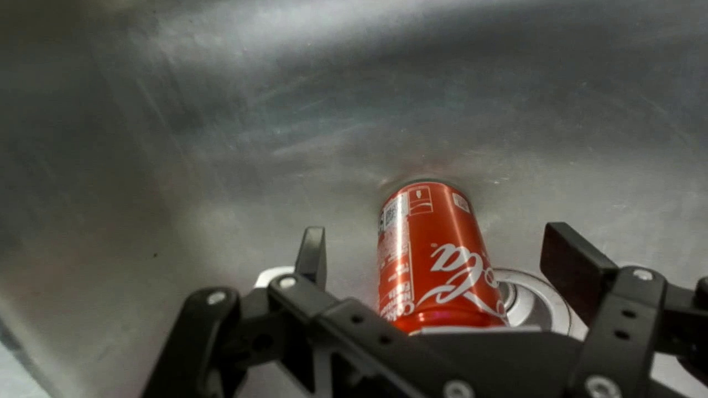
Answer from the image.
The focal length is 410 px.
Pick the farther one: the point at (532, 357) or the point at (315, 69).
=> The point at (315, 69).
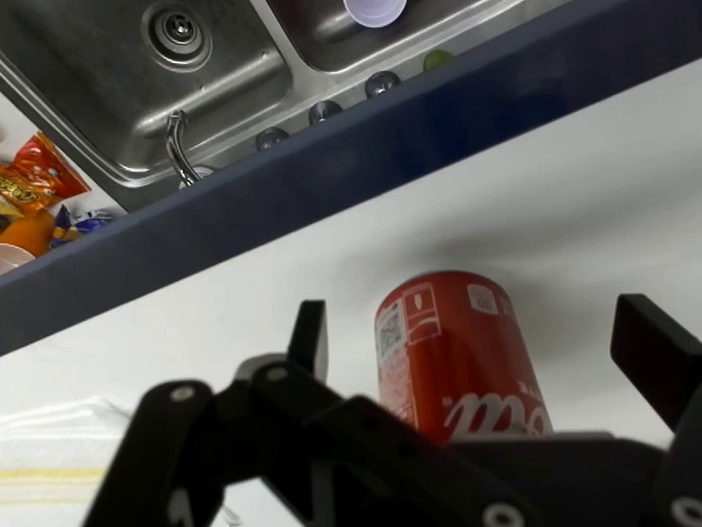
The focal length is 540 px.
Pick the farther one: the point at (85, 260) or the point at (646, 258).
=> The point at (85, 260).
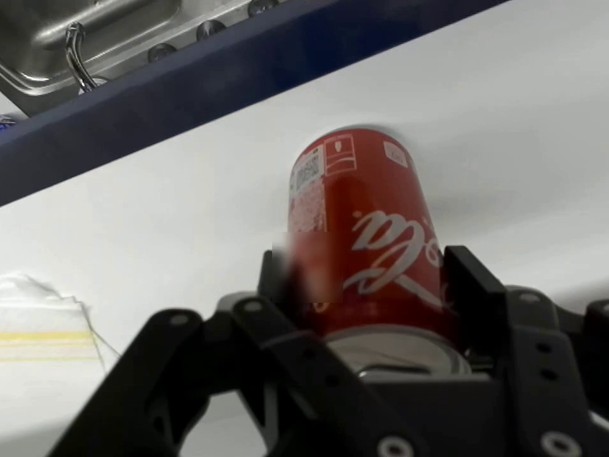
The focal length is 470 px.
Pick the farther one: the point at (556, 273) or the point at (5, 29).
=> The point at (5, 29).
